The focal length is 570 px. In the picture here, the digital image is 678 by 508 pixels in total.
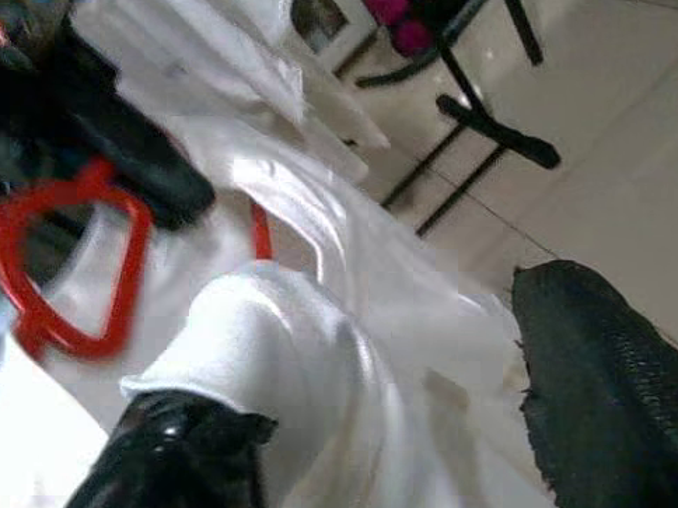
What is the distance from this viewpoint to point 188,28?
2.513 ft

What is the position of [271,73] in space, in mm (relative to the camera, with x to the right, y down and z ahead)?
(-97, -255, 801)

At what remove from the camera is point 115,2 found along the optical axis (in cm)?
75.0

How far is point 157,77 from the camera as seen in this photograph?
0.83 metres

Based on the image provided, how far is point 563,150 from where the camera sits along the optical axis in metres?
1.04

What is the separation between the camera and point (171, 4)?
740 millimetres

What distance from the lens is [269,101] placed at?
81.9 cm

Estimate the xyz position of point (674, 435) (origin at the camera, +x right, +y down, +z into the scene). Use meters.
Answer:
(0.036, 0.019, 0.059)

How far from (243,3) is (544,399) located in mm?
793

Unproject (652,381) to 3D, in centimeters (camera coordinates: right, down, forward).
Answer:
(3.6, 1.5, 6.3)

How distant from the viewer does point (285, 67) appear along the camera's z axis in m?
0.82

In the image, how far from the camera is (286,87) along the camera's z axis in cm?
81.9

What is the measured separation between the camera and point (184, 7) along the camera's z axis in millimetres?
743
